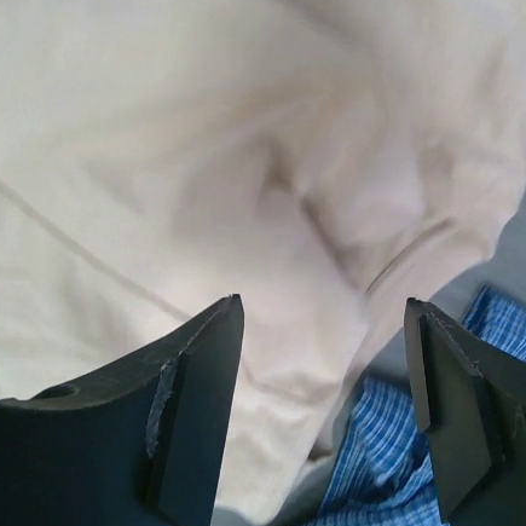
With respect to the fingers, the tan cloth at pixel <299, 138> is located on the left.
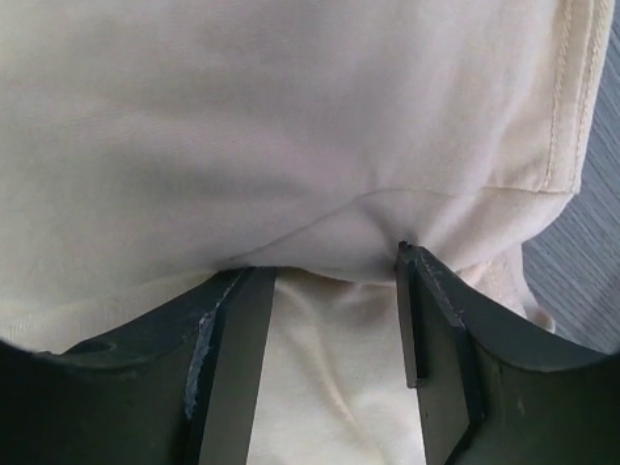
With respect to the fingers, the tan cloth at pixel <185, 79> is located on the left.
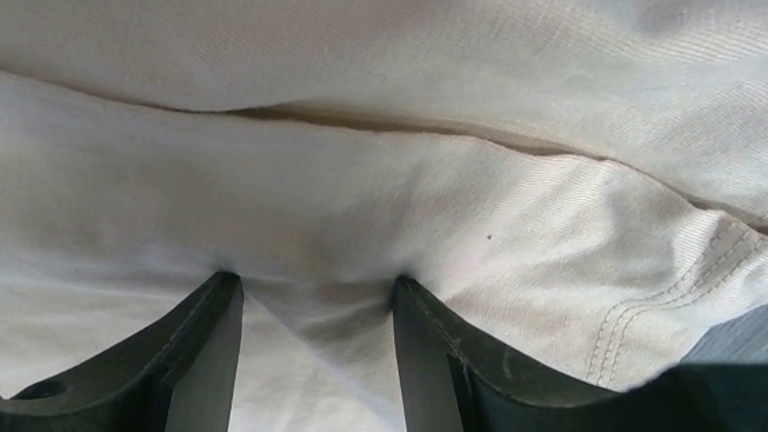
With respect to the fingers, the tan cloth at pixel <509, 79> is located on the right.
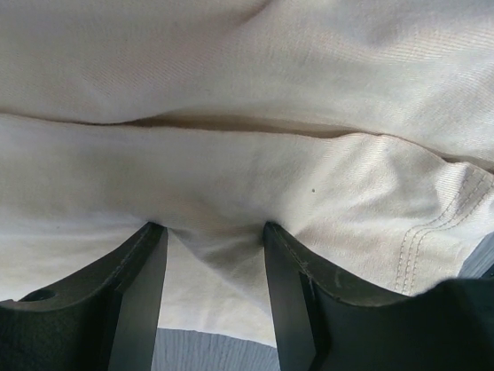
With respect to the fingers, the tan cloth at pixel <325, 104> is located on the right.
